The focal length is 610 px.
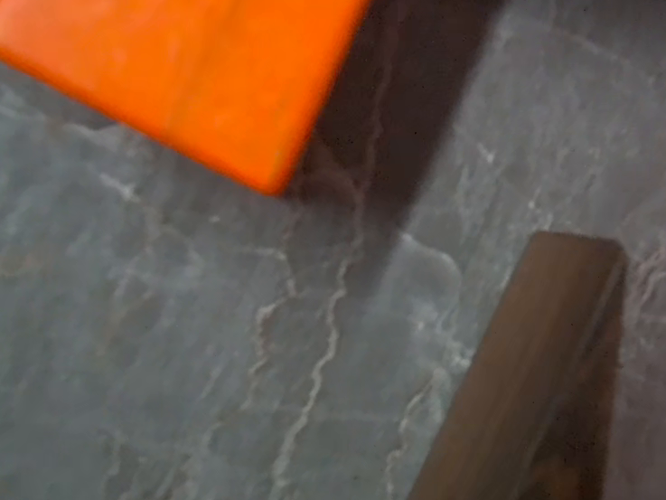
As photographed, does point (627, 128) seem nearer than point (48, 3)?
No

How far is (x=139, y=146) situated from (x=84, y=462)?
43 mm

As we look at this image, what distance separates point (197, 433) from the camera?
98 millimetres

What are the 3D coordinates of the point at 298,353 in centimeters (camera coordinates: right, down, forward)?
(-0.4, 1.5, 9.9)

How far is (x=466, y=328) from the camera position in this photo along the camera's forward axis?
10.1 cm

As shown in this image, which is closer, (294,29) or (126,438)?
(294,29)

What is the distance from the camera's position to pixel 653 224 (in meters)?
0.104

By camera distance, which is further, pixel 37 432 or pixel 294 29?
pixel 37 432

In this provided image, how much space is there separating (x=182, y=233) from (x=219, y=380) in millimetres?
21

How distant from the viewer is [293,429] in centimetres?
10.0

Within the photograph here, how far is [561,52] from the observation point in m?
0.100

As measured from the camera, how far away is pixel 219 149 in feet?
0.219

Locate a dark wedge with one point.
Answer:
(511, 491)

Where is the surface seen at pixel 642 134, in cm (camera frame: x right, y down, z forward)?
(5.6, -2.0, 10.2)

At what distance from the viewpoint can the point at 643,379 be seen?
10.6cm

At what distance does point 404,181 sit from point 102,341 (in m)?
0.049

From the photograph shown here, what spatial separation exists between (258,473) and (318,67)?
0.061 meters

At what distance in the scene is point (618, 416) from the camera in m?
0.106
